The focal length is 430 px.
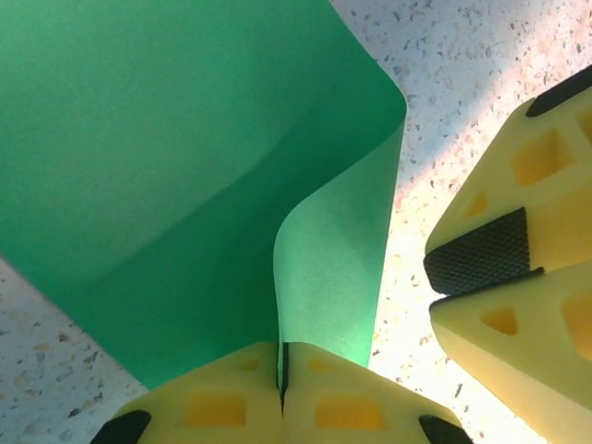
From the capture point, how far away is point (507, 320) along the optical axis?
2.79 inches

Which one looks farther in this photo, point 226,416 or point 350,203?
point 350,203

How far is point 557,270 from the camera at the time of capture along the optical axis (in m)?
0.067

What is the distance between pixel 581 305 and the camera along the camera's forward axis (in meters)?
0.064

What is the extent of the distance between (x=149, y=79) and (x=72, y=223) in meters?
0.034

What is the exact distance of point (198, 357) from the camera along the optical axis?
10.0 cm

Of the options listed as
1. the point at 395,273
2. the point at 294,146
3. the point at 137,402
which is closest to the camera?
the point at 137,402

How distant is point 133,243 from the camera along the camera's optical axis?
0.296ft

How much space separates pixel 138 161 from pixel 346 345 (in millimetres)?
73

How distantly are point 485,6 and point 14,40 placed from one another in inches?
5.67

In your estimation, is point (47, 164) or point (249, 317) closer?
point (47, 164)

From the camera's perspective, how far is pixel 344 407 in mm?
71

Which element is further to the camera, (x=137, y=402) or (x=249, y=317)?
(x=249, y=317)

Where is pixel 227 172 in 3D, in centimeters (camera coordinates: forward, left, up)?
(10.0, 1.6, 1.2)

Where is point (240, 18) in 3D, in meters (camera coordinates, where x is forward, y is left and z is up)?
(0.099, 0.013, 0.048)

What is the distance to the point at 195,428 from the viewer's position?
0.060 meters

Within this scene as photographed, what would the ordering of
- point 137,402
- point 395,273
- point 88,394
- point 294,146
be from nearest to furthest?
point 137,402, point 88,394, point 294,146, point 395,273

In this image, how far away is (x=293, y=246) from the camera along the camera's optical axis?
107 millimetres

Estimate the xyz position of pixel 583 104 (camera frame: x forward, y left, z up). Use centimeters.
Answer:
(7.9, -5.3, 2.1)

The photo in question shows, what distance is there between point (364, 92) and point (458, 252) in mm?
56

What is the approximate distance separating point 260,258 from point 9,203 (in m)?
0.055

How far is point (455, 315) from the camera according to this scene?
7.6 cm

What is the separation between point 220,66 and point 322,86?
29mm
